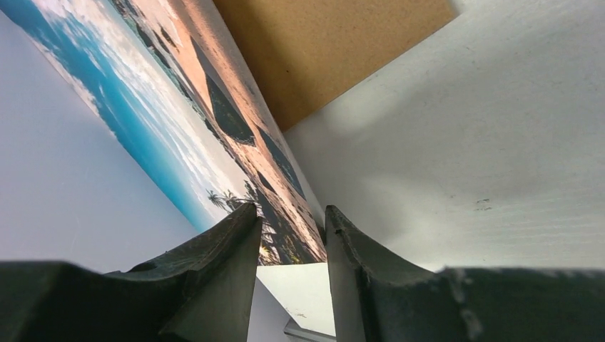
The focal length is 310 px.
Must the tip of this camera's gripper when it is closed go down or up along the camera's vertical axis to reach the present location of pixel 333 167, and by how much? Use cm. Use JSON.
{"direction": "up", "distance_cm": 2.1}

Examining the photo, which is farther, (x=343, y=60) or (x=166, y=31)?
(x=166, y=31)

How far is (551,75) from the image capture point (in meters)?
0.092

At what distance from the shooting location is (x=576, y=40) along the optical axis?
0.085 meters

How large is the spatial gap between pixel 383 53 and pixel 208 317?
107mm

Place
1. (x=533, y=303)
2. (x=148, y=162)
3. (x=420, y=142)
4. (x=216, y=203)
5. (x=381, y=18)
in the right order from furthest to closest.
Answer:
(x=148, y=162) > (x=216, y=203) > (x=420, y=142) > (x=381, y=18) > (x=533, y=303)

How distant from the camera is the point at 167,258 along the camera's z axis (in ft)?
0.266

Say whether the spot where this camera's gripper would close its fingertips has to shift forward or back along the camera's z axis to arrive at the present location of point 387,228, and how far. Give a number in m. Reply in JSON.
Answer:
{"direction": "forward", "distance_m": 0.028}

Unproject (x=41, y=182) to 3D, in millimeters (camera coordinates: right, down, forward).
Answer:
(-262, 8, 309)

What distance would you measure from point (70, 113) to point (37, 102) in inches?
1.16

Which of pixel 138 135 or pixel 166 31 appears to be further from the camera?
pixel 138 135

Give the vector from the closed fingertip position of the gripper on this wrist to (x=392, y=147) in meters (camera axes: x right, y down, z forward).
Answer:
(0.047, -0.030, -0.007)

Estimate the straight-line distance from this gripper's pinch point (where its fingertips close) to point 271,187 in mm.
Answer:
74

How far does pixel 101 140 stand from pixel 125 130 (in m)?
0.044

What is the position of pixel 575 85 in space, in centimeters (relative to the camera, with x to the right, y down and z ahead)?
(8.1, -2.6, 9.1)

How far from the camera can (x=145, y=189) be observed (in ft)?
1.199

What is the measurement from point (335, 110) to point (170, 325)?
0.385 ft

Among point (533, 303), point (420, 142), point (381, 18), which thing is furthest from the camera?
point (420, 142)

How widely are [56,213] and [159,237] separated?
0.103 m

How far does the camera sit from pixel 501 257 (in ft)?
0.469

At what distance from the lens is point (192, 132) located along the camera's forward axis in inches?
9.59

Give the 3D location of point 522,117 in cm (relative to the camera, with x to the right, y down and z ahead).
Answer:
(7.5, -1.9, 10.4)

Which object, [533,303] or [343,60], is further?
[343,60]

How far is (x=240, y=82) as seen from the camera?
0.173m

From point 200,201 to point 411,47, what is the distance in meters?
0.270

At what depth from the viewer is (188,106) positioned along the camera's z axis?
0.223 metres

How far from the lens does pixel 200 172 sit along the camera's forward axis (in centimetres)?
28.2
